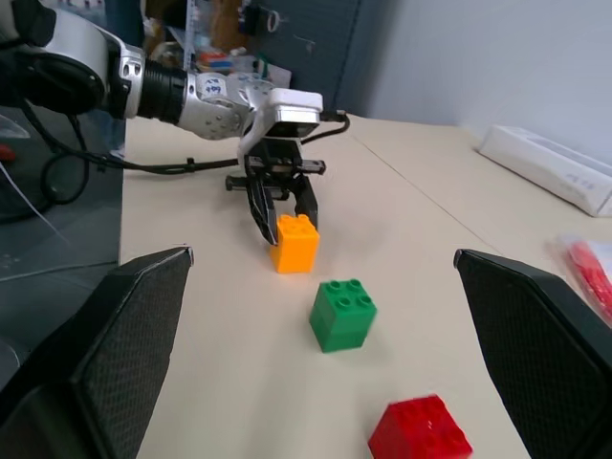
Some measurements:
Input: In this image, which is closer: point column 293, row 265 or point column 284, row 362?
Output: point column 284, row 362
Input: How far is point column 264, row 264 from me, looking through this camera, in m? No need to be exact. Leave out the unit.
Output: 0.32
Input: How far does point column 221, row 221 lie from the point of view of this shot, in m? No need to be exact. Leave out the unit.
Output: 0.36
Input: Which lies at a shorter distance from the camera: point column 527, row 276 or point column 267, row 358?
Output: point column 527, row 276
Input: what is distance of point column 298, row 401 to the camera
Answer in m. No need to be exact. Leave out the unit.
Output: 0.22
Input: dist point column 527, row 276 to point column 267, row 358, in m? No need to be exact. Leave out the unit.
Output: 0.19
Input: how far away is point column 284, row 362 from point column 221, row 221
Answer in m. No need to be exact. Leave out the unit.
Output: 0.17
